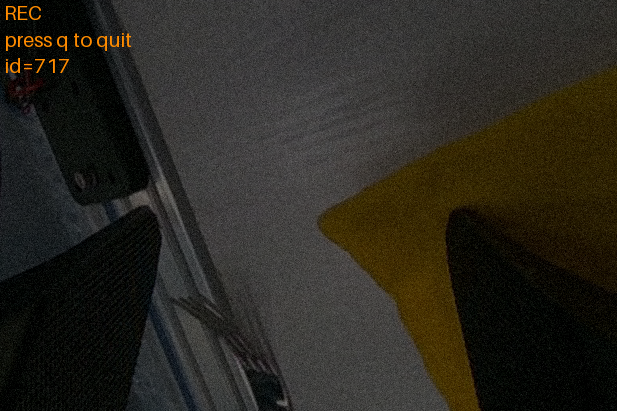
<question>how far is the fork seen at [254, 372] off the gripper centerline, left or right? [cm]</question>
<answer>left: 2.0</answer>
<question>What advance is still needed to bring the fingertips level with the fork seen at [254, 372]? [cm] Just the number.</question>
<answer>0.6</answer>
